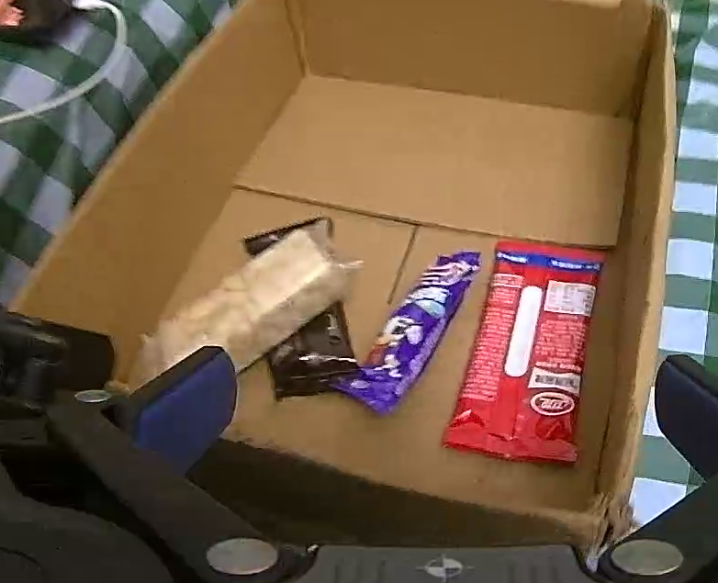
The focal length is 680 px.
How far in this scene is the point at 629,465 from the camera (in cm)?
21.4

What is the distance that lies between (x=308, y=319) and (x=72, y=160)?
0.197 meters

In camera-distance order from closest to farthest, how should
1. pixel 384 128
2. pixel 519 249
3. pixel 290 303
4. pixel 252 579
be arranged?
1. pixel 252 579
2. pixel 290 303
3. pixel 519 249
4. pixel 384 128

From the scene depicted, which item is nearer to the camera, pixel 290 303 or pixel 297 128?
pixel 290 303

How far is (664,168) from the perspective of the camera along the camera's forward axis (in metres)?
0.291

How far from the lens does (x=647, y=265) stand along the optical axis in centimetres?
27.2

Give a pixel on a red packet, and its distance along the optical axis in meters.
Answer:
(532, 349), 0.347 meters

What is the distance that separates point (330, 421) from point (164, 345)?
0.098 metres

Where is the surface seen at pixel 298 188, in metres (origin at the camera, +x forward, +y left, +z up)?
(0.457, 0.041, 0.068)

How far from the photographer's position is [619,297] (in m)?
0.363

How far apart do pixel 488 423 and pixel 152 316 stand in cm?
20.6

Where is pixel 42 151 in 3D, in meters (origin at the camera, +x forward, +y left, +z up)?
(0.402, 0.205, 0.083)

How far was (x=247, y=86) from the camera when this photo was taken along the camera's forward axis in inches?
18.06

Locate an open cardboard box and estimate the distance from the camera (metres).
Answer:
(656, 170), 0.310 metres

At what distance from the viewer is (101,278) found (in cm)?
35.5

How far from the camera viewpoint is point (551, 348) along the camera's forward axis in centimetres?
34.4

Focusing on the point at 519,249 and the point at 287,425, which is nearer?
the point at 287,425

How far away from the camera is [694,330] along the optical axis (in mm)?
375

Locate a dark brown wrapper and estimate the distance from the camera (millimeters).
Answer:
[316,353], 361 millimeters

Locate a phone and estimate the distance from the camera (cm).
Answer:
(13, 2), 41.7 cm

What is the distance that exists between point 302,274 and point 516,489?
151mm

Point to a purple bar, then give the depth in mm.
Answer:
(417, 330), 348 mm
